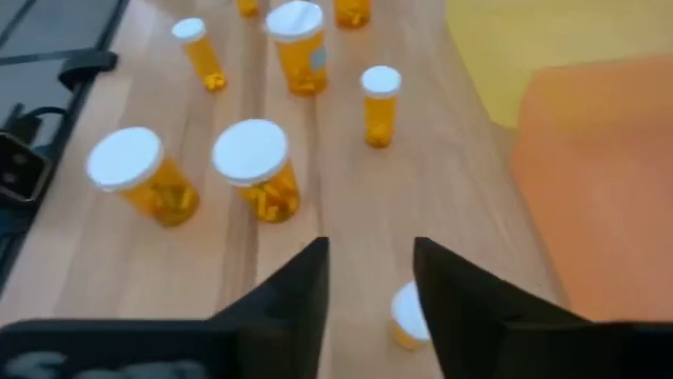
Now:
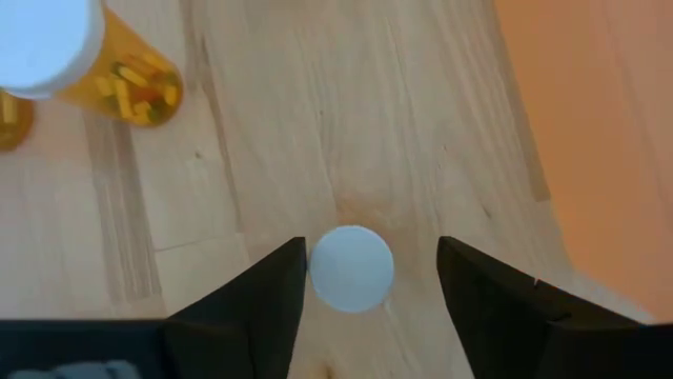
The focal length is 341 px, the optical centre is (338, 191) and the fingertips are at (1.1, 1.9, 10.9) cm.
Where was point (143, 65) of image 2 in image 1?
[280, 185]
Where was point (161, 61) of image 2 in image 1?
[292, 183]
